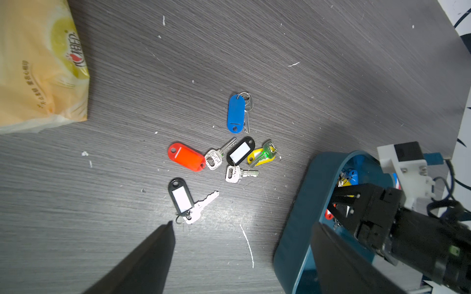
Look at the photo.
wrist-cam end effector alignment to the blue tag at (235, 113): left: 0cm and up: 2cm
sideways move to the black-tagged key at (179, 194): left: 7cm
jaw tips to the red tag at (187, 156) forward along the approach axis: 11cm
hand lateral shift for the red tag at (187, 156): left: 6cm
